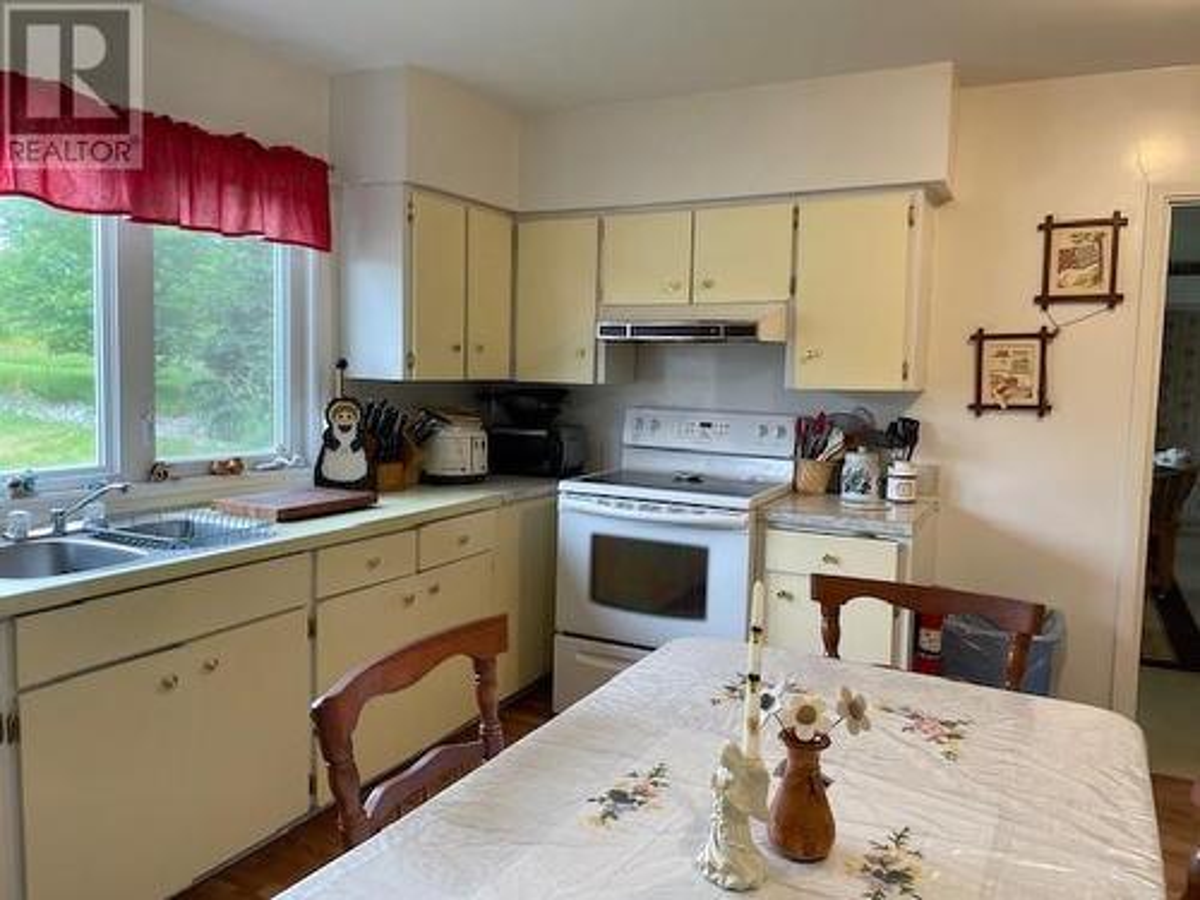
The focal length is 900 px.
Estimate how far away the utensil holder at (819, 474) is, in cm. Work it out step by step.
Edges: (794, 477), (837, 477)
Physical size ≈ 15.5 cm
Size in the image = 837 - 794 = 43 px
Depth = focal length * physical size / size in the image = 900 * 15.5 / 43 = 324.4 cm
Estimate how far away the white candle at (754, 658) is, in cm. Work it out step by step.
Edges: (757, 580), (750, 756)
Physical size ≈ 20.3 cm
Size in the image = sqrt((757 - 750)^2 + (756 - 580)^2) = 176 px
Depth = focal length * physical size / size in the image = 900 * 20.3 / 176 = 103.8 cm
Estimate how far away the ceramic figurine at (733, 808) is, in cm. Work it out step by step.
Edges: (735, 743), (730, 891)
Physical size ≈ 16.4 cm
Size in the image = sqrt((735 - 730)^2 + (891 - 743)^2) = 148 px
Depth = focal length * physical size / size in the image = 900 * 16.4 / 148 = 99.7 cm
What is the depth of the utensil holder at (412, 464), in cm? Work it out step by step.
Edges: (411, 441), (411, 486)
Physical size ≈ 16.4 cm
Size in the image = 486 - 441 = 45 px
Depth = focal length * physical size / size in the image = 900 * 16.4 / 45 = 328.0 cm
